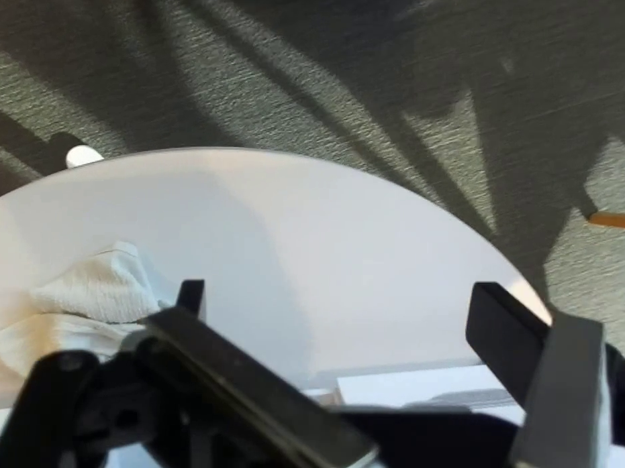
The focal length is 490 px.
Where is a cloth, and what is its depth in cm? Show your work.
Position in the image: (90, 304)
Opposite edges: (1, 361), (147, 279)
Apparent span = √((147 − 1)² + (361 − 279)²) = 167 px
Physical span ≈ 18.1 cm
Distance = focal length × physical span ÷ apparent span = 490 × 18.1 ÷ 167 = 53.1 cm
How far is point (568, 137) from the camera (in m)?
1.27
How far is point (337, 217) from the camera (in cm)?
52.8
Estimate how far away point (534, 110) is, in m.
1.24
